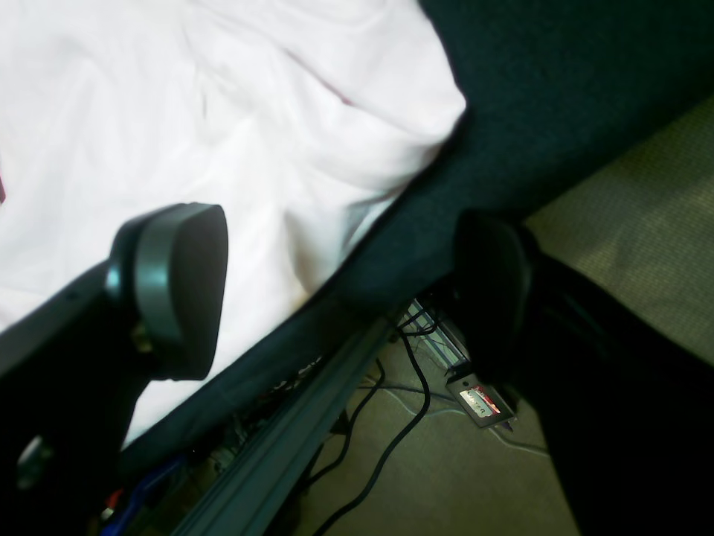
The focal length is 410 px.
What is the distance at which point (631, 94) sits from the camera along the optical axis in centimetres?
10.8

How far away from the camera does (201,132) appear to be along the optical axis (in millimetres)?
156

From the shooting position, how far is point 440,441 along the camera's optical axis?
3.467ft

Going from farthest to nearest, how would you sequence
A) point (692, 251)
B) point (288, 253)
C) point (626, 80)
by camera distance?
point (692, 251)
point (288, 253)
point (626, 80)

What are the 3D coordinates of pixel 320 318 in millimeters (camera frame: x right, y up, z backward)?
(-16, -21, -170)

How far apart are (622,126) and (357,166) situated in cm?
7.1

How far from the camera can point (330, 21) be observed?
12.4cm

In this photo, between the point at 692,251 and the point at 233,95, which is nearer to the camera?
the point at 233,95

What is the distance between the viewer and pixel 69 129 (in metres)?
0.184

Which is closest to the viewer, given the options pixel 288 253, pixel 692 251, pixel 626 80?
pixel 626 80

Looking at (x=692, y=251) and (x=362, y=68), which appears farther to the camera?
(x=692, y=251)

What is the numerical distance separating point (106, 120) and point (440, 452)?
1.098 metres

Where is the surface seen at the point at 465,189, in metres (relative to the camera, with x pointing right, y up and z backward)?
(0.034, 0.025, -0.131)

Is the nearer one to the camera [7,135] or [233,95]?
[233,95]

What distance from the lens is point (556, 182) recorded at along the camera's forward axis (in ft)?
0.399

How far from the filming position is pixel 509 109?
0.391 feet

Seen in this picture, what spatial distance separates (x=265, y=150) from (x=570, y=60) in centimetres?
9.5

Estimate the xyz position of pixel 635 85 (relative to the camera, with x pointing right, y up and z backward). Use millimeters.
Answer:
(71, 46, -107)

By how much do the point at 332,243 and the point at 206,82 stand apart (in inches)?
3.04

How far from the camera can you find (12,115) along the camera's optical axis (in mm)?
197

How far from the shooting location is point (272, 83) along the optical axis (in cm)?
13.0

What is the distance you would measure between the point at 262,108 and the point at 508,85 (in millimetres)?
77

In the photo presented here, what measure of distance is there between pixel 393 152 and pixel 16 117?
205 millimetres
